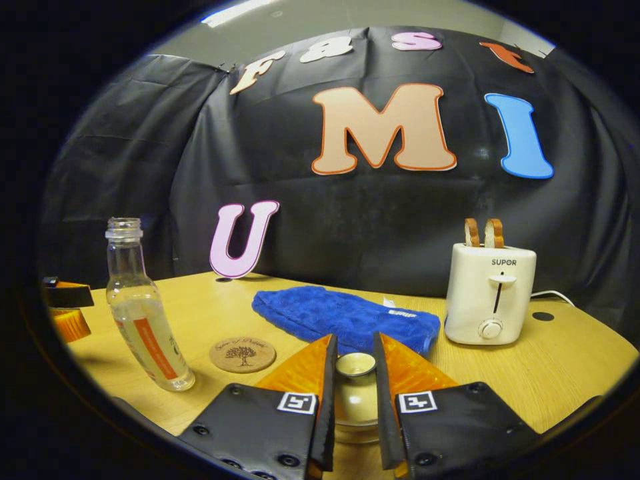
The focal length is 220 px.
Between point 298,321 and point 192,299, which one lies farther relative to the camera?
point 192,299

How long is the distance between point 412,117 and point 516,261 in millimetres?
490

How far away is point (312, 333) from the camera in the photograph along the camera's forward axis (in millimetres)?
299

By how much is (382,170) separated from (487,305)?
43.8cm

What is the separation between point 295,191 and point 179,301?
19.31 inches

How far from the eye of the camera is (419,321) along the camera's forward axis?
288 mm

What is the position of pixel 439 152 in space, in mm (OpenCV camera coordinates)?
(289, -257, 434)

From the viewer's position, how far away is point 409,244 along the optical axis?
51.3 centimetres

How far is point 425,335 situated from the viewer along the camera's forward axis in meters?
0.216

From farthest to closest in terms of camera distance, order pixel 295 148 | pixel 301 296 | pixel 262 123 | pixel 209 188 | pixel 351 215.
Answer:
pixel 209 188 → pixel 262 123 → pixel 295 148 → pixel 351 215 → pixel 301 296

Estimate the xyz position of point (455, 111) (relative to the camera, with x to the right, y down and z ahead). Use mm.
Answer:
(343, -406, 393)

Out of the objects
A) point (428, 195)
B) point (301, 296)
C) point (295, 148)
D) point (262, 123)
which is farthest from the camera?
point (262, 123)

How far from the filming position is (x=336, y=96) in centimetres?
53.9

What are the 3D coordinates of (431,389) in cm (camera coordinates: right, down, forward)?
(4.2, 7.0, 5.8)

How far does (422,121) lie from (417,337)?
568 mm

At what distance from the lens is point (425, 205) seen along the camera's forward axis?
47.5cm

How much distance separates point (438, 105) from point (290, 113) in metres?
0.487

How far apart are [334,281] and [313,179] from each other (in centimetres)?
35.2

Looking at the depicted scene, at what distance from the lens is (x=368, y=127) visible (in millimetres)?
508

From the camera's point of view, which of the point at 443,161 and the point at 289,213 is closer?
the point at 443,161

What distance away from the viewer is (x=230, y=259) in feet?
2.395

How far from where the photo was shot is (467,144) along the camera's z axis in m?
0.395

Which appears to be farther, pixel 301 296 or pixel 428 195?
pixel 428 195
